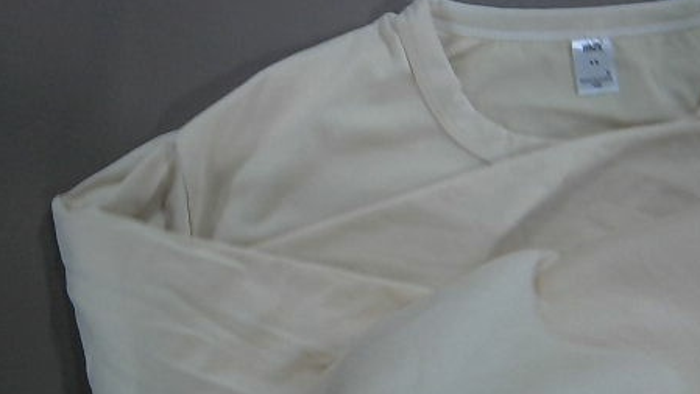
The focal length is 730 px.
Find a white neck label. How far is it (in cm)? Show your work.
Location: (594, 63)
Opposite edges: (591, 38), (598, 94)
Size in the image = sqrt((598 - 591)**2 + (94 - 38)**2) = 56 px
Real size ~ 2.7 cm
Depth = focal length * real size / size in the image = 730 * 2.7 / 56 = 35.2 cm
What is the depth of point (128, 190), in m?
0.308
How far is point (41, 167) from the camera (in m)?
0.312
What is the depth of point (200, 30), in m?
0.330
